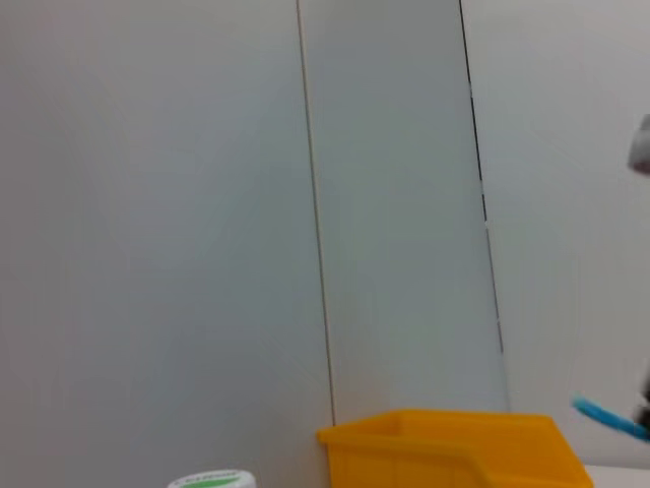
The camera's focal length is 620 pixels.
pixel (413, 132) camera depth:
86 cm
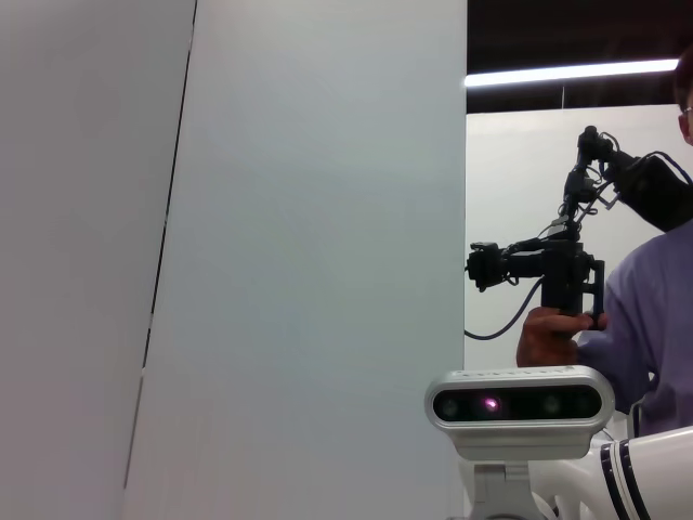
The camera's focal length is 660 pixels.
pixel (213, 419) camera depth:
81 cm
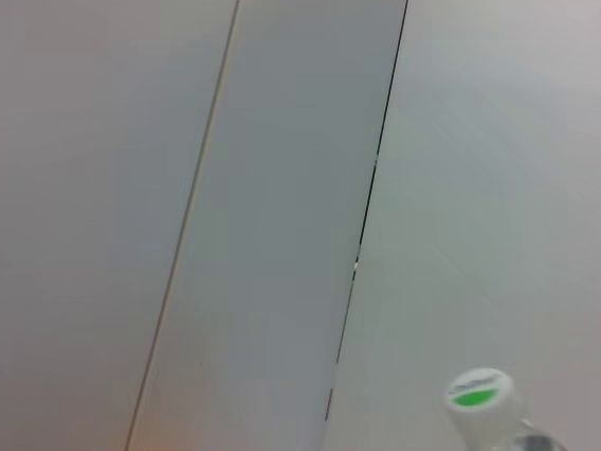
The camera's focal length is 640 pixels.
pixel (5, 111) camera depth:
43 cm
